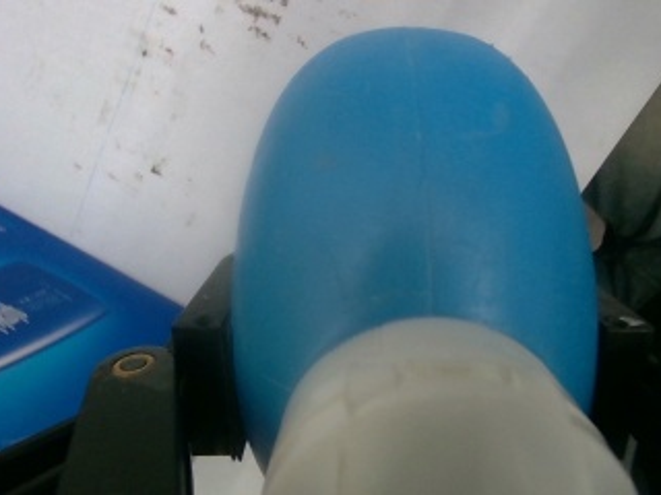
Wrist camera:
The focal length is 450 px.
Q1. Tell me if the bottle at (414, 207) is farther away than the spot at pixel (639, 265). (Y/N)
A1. N.

